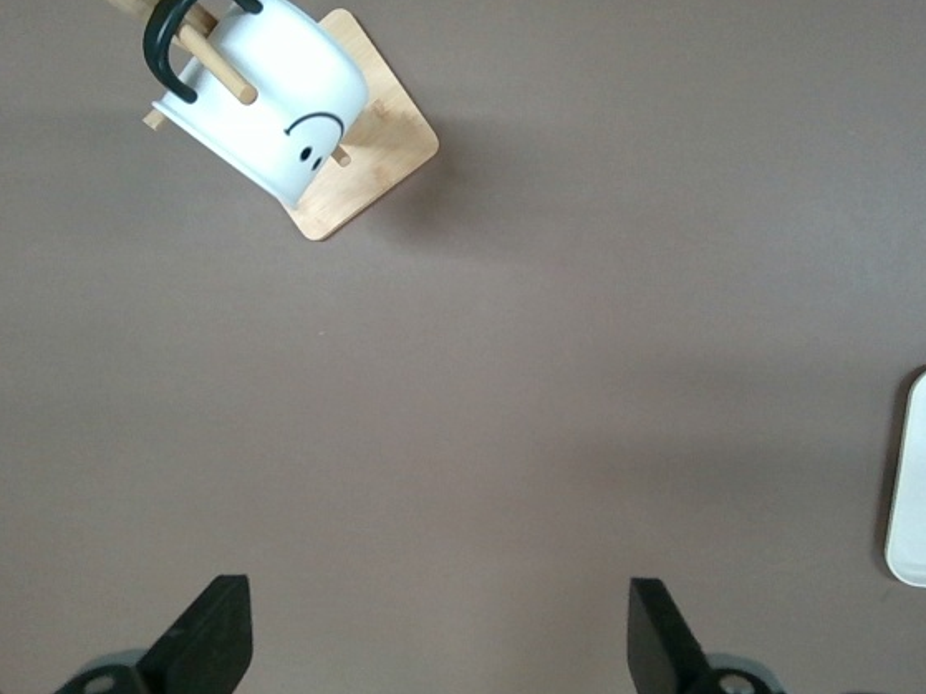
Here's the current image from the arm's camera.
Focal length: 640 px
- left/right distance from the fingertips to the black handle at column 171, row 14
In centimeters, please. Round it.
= left by 14
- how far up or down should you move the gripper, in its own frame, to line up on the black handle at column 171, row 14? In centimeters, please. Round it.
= up by 22
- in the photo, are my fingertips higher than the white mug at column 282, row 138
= no
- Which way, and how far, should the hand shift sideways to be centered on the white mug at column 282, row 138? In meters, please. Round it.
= left by 0.10
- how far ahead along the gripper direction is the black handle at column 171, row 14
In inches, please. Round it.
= 6
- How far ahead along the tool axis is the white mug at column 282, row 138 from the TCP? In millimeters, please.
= 191
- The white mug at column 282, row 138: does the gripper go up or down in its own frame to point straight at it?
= up
